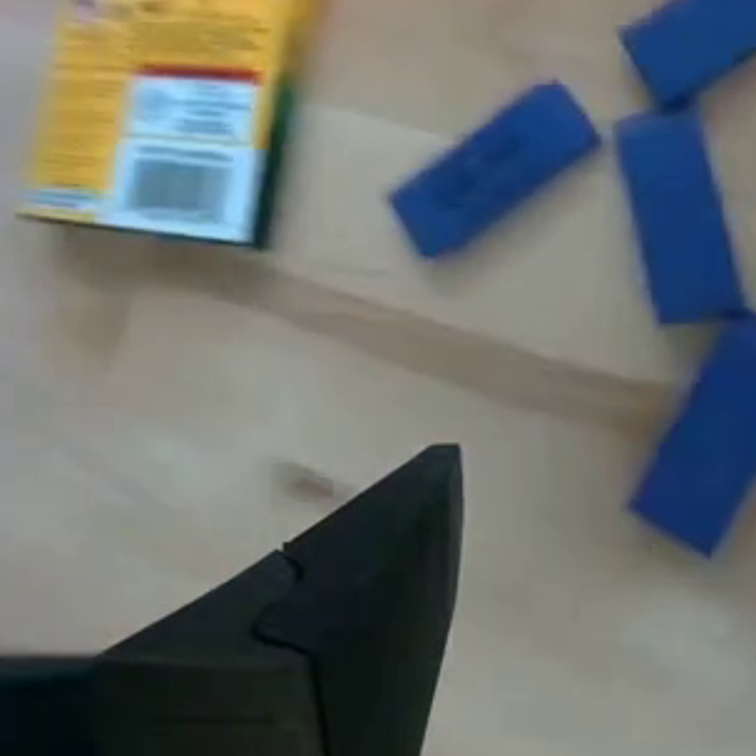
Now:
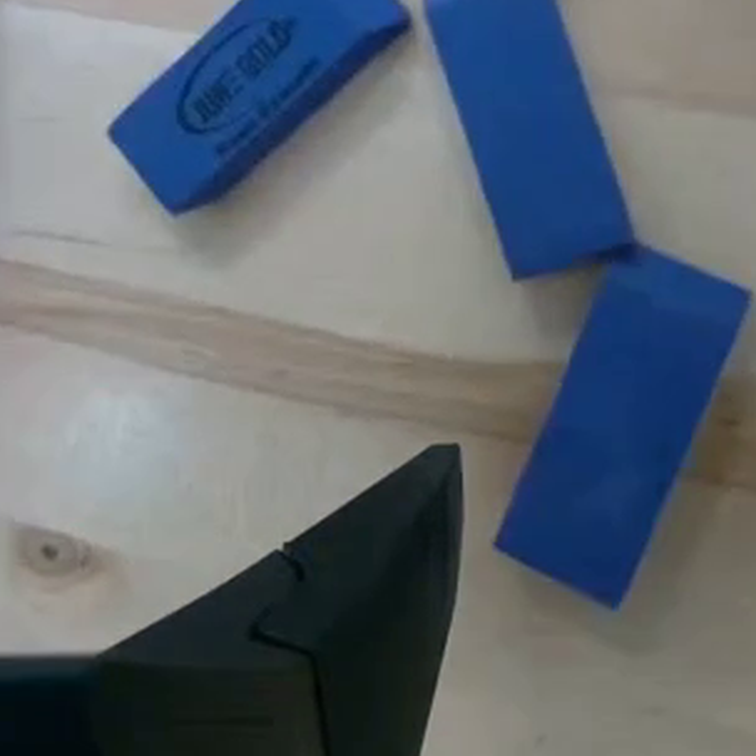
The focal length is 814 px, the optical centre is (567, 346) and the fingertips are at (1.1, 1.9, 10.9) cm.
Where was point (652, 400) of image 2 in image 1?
[747, 417]
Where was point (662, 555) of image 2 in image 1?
[748, 526]
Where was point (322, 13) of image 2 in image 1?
[541, 134]
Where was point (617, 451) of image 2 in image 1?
[716, 450]
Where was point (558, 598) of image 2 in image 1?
[669, 549]
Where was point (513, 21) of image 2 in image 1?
[672, 149]
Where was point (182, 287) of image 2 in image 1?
[423, 309]
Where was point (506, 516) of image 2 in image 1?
[638, 487]
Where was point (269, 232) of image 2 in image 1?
[489, 277]
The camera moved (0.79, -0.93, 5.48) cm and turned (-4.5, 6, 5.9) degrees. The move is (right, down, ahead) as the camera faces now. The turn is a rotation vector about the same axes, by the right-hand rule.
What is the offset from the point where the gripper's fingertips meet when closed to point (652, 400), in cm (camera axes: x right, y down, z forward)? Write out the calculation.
Same point in image 1: (747, 417)
Lens distortion: small
Without the rotation = (747, 417) rotated by (4.5, -6, -5.9) degrees = (662, 338)
Shift in y = 338 - 400 = -62 px
Pixels from centre = 338 - 346 = -8 px
Depth = (focal length * move down - pixels from centre * move ahead) / shift = (814 * (-0.93) - (-8) * 5.48) / (-62) = (-757.02 - (-43.84)) / (-62) = -713.18 / (-62) = 11.5 cm
Right of the camera = (x - centre x) * depth / focal length = (652 - 567) * 11.5 / 814 = 1.2 cm
Down from the camera = (y - centre y) * depth / focal length = (400 - 346) * 11.5 / 814 = 0.8 cm
From the fingertips = (right, down, depth) - fingertips = (1.2, 0.8, 11.5) - (1.1, 1.9, 10.9) = (0.1, -1.1, 0.6) cm
Between the fingers? maybe
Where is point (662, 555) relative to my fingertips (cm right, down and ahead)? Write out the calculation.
Same point in image 1: (748, 526)
Lens distortion: small
Without the rotation = (748, 526) rotated by (4.5, -6, -5.9) degrees = (672, 443)
Shift in y = 443 - 555 = -112 px
Pixels from centre = 443 - 346 = 97 px
Depth = (focal length * move down - pixels from centre * move ahead) / shift = (814 * (-0.93) - 97 * 5.48) / (-112) = (-757.02 - 531.56) / (-112) = -1288.58 / (-112) = 11.5 cm
Right of the camera = (x - centre x) * depth / focal length = (662 - 567) * 11.5 / 814 = 1.3 cm
Down from the camera = (y - centre y) * depth / focal length = (555 - 346) * 11.5 / 814 = 3.0 cm
From the fingertips = (right, down, depth) - fingertips = (1.3, 3.0, 11.5) - (1.1, 1.9, 10.9) = (0.2, 1.1, 0.6) cm
Between the fingers? maybe
